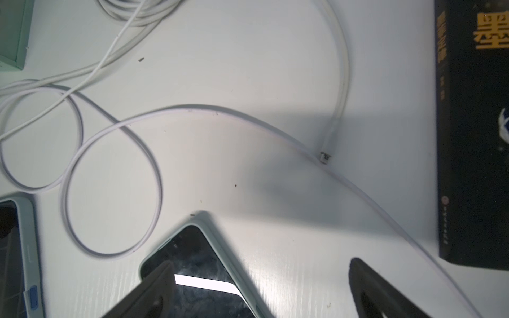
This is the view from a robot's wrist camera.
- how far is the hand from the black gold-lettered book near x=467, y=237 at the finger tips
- 6.3 inches
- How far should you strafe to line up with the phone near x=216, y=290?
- 1.4 inches left
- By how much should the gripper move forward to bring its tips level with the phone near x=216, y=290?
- 1.2 inches
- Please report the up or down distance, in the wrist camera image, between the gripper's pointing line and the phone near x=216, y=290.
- 2.9 inches down
